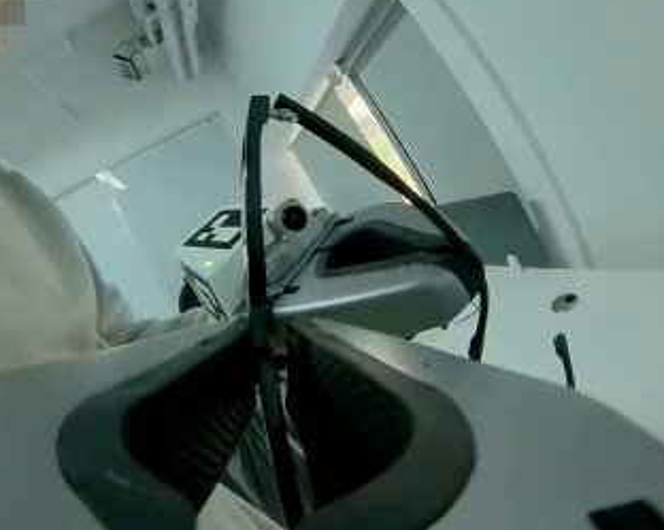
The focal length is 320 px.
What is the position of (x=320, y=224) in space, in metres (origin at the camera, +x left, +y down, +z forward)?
(0.007, -0.025, 0.205)

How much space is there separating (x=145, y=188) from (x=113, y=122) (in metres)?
0.660

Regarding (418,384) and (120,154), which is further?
(120,154)

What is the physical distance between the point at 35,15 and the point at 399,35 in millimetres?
2670

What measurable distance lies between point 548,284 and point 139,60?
3.051 m

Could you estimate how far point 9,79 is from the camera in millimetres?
1599

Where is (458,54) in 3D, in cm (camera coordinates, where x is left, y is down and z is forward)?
(-35.6, -51.7, 70.1)

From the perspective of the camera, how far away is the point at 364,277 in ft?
0.486

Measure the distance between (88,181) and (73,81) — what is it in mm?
931

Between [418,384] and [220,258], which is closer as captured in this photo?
[418,384]

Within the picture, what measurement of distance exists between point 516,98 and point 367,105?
3.088 ft

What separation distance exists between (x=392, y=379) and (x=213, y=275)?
0.127 m

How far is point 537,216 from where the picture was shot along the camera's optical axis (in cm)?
84.9

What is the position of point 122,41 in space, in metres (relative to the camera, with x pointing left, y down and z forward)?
(1.847, -1.887, 1.955)

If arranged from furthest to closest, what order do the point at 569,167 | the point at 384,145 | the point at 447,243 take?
the point at 384,145
the point at 569,167
the point at 447,243

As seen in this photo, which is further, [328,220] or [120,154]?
[120,154]

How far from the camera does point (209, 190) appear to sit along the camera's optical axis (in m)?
2.517

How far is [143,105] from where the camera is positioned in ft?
7.192

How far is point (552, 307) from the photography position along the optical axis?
2.420 ft

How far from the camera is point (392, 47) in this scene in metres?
1.103

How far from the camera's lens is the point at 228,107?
246.7 cm

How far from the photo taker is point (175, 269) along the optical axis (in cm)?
250.6

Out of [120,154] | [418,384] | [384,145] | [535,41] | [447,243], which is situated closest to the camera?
[418,384]
